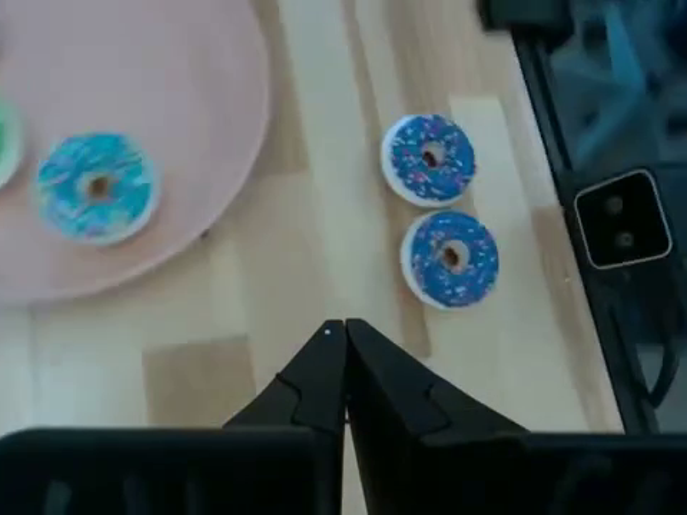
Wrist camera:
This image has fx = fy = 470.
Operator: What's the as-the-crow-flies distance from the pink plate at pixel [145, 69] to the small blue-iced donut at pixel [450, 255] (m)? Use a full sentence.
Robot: The Euclidean distance from the pink plate at pixel [145, 69] to the small blue-iced donut at pixel [450, 255] measures 0.171 m.
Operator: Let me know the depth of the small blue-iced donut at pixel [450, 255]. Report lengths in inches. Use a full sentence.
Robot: From the lens, the small blue-iced donut at pixel [450, 255] is about 8.9 in away.
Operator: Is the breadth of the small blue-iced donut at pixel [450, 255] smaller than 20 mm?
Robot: Nope
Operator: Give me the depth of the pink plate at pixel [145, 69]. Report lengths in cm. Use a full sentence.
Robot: Along the camera's viewing axis, the pink plate at pixel [145, 69] is 21.9 cm out.
